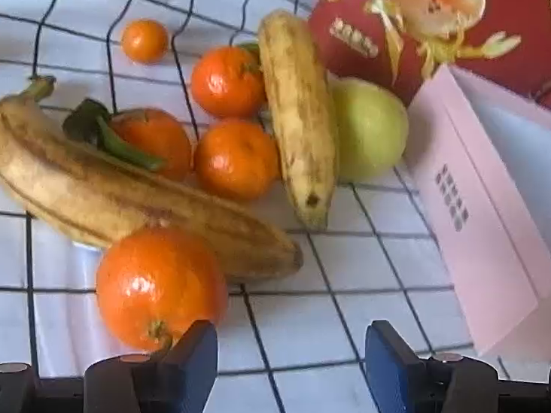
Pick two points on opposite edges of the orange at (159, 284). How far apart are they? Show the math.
Physical size ~ 4.8 cm
Opposite edges: (100, 318), (216, 254)
Size in pixels = sqrt((216 - 100)**2 + (318 - 254)**2) = 132 px
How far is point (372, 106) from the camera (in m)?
0.31
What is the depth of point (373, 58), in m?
0.43
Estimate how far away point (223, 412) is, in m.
0.20
